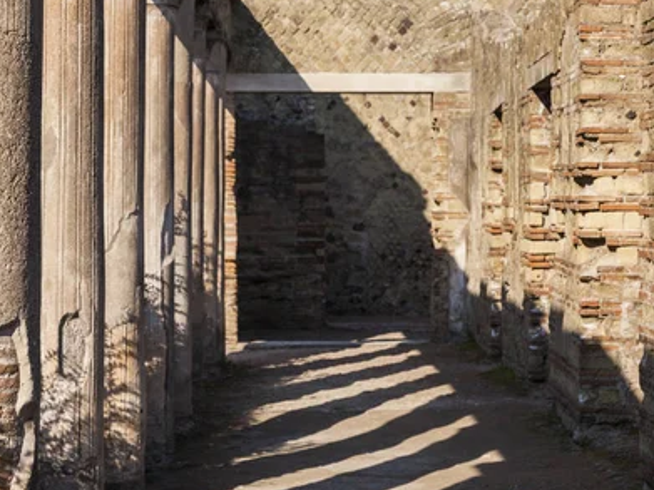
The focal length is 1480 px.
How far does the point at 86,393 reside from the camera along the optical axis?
6.44 m

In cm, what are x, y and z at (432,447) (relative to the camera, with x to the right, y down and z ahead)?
(75, 143, 1044)

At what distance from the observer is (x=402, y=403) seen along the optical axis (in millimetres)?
12813

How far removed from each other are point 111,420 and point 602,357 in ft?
12.1

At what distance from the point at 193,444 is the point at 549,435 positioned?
8.41 ft

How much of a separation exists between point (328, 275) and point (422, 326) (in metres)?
2.42

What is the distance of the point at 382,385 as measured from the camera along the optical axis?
14103mm

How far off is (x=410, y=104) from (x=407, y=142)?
1.96ft

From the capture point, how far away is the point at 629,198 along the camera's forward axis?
991 centimetres

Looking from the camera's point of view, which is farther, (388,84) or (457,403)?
(388,84)

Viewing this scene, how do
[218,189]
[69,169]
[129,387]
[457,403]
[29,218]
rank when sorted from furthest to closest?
[218,189]
[457,403]
[129,387]
[69,169]
[29,218]

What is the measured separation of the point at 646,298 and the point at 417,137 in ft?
49.5

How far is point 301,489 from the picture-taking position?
29.2 ft

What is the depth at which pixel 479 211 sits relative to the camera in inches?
657

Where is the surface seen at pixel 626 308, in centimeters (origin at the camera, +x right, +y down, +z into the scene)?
(203, 43, 996)

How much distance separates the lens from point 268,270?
20.3 m

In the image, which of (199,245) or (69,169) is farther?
(199,245)

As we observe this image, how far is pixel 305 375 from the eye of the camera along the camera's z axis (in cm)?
1506

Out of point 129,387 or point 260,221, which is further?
point 260,221

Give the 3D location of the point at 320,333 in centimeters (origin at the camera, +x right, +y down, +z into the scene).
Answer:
(-9, 119, 1974)

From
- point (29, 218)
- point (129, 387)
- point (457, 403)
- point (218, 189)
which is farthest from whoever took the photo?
point (218, 189)

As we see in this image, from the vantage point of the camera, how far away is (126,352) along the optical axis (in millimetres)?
7807

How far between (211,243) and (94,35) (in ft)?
26.9
